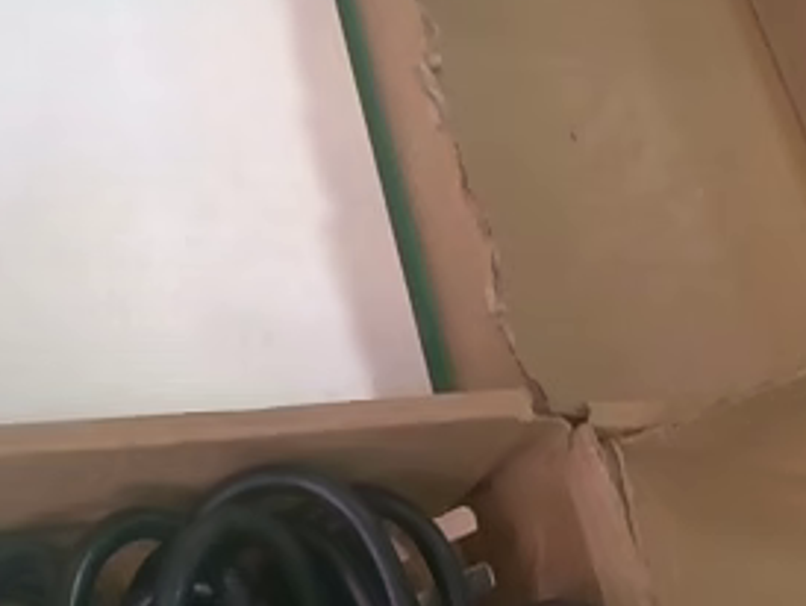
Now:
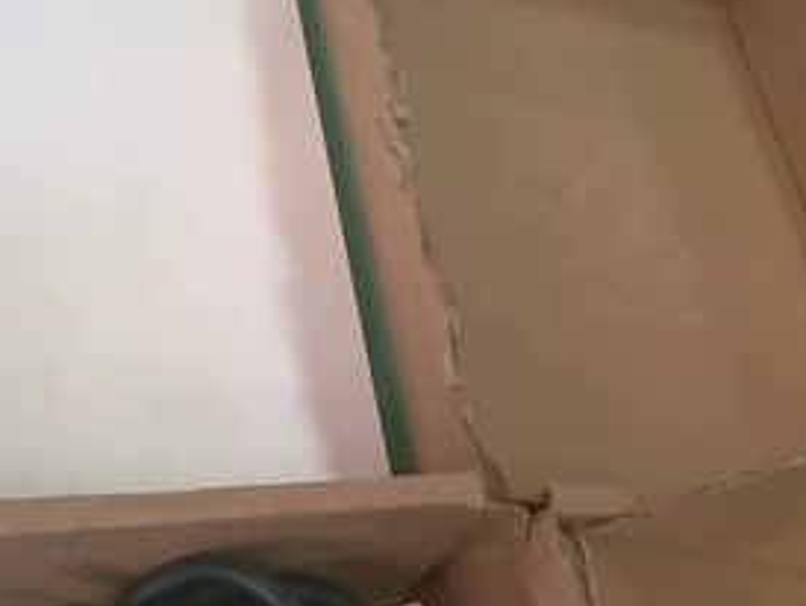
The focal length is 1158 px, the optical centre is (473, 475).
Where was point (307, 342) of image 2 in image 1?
[351, 278]
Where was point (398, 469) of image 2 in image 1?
[441, 387]
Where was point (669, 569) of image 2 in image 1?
[695, 477]
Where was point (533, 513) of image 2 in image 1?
[574, 425]
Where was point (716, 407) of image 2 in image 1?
[729, 334]
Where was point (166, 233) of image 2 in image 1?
[217, 179]
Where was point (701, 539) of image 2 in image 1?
[724, 450]
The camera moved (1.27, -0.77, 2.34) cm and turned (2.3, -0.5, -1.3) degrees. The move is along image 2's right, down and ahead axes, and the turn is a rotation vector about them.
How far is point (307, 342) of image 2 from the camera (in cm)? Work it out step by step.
Same point in image 1: (351, 278)
Lens distortion: small
Corrected for the turn = (351, 278) rotated by (-2.3, 0.5, 1.3) degrees = (366, 323)
Disparity in x = 366 - 307 = 59 px
Pixels from centre = 366 - 473 = -107 px
Depth = (focal length * move right - pixels from centre * move ahead) / disparity = (1158 * 1.27 - (-107) * 2.34) / 59 = (1470.66 - (-250.38)) / 59 = 1721.04 / 59 = 29.2 cm
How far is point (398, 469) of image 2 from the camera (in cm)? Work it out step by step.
Same point in image 1: (441, 387)
Lens distortion: small
Corrected for the turn = (441, 387) rotated by (-2.3, 0.5, 1.3) degrees = (453, 433)
Disparity in x = 453 - 398 = 55 px
Pixels from centre = 453 - 473 = -20 px
Depth = (focal length * move right - pixels from centre * move ahead) / disparity = (1158 * 1.27 - (-20) * 2.34) / 55 = (1470.66 - (-46.8)) / 55 = 1517.46 / 55 = 27.6 cm
